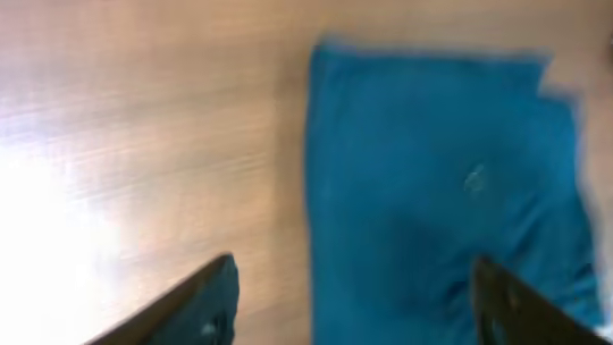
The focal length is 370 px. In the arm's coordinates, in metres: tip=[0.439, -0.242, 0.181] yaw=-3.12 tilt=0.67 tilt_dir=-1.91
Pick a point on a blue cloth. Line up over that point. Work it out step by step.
Blue cloth: pixel (441, 146)
Going straight down, the gripper lands at: (286, 226)
Offset right in the image ≈ 0.128 m
Offset up in the image ≈ 0.067 m
Image right, in the arm's axes = (cos(yaw), sin(yaw)) = (cos(-3.12), sin(-3.12)) = (-1.000, -0.022)
Image up, in the arm's axes = (-sin(yaw), cos(yaw)) = (0.022, -1.000)
Move = offset right × image right + offset up × image up = 0.128 × (-1.000, -0.022) + 0.067 × (0.022, -1.000) = (-0.127, -0.070) m
New position = tip + move = (0.439, -0.242) + (-0.127, -0.070) = (0.312, -0.312) m
Distance to move = √((-0.127)² + (-0.070)²) = 0.145 m
Lined up already (within 0.02 m)? 0.145 ≥ 0.02, so no
